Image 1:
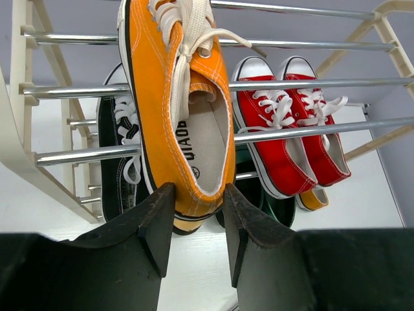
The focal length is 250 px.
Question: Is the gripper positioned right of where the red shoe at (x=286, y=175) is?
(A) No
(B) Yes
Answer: A

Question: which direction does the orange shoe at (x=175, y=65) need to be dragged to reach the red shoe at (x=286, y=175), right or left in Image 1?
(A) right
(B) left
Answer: A

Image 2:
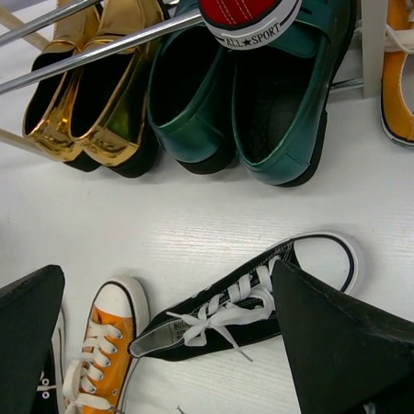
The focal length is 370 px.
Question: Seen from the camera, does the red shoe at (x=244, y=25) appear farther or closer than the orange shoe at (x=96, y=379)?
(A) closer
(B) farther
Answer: A

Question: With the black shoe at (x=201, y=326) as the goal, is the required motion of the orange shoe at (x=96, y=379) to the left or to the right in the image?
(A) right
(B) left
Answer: A

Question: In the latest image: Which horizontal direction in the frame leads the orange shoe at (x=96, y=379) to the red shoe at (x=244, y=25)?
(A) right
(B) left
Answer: A

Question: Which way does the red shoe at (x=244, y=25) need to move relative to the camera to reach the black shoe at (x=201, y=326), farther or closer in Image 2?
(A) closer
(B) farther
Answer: B

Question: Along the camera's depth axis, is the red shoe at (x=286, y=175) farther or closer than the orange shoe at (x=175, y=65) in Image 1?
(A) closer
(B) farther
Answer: B

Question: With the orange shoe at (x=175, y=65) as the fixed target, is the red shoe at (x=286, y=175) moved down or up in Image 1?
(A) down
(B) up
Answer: B

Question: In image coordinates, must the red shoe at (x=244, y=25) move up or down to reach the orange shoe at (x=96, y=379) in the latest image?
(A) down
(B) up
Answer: A

